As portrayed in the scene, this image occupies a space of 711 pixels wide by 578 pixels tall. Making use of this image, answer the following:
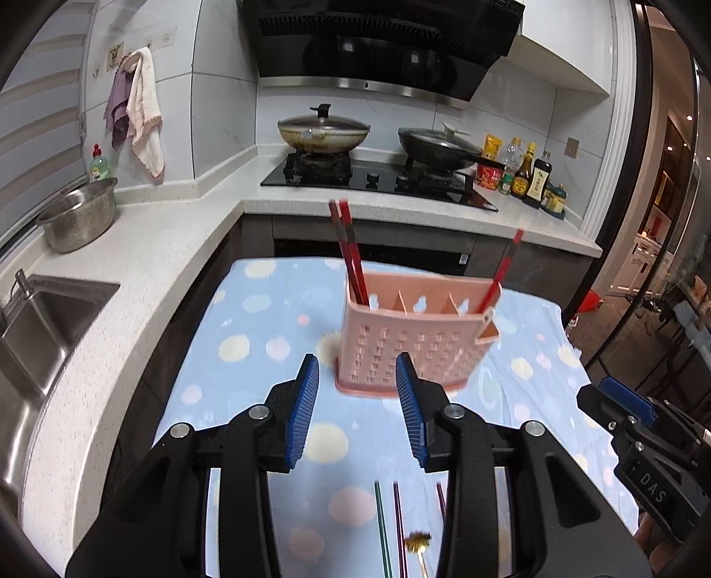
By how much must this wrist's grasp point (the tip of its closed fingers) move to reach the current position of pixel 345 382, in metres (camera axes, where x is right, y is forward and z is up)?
(-0.013, 0.187, -0.079)

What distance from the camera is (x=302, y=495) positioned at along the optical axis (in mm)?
217

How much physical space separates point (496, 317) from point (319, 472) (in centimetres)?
41.2

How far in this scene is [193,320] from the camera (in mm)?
418

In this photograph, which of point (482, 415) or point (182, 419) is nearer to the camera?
point (182, 419)

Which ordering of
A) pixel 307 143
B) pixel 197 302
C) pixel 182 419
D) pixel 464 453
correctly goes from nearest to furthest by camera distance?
pixel 464 453 → pixel 182 419 → pixel 197 302 → pixel 307 143

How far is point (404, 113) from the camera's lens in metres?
1.02

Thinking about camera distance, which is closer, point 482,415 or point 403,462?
point 403,462

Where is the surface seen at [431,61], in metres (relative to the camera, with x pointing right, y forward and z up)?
(0.288, 0.749, 0.867)

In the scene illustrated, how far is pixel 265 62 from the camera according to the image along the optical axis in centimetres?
75.3

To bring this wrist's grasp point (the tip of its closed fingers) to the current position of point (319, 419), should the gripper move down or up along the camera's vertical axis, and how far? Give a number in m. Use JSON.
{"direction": "down", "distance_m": 0.118}

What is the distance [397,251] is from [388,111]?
0.70m

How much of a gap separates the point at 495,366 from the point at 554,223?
0.85m

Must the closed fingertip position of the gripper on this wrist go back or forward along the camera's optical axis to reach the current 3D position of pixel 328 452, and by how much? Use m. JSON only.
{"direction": "forward", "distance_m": 0.130}

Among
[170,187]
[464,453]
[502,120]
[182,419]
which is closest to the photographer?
[464,453]

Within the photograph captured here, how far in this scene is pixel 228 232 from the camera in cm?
58.2

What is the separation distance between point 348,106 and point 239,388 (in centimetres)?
114.8

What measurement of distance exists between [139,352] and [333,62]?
1.10 metres

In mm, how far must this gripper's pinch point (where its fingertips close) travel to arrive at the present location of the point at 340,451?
198

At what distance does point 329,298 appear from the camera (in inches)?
18.08

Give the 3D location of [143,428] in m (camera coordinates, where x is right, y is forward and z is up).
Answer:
(-0.294, 0.254, -0.194)

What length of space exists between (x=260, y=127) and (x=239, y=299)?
979mm

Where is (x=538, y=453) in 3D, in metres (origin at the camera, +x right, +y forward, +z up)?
(0.050, 0.052, -0.045)

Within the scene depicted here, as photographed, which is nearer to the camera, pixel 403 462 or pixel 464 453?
pixel 464 453

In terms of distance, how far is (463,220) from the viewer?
0.71m

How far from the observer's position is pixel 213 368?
318mm

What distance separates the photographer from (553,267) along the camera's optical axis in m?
0.84
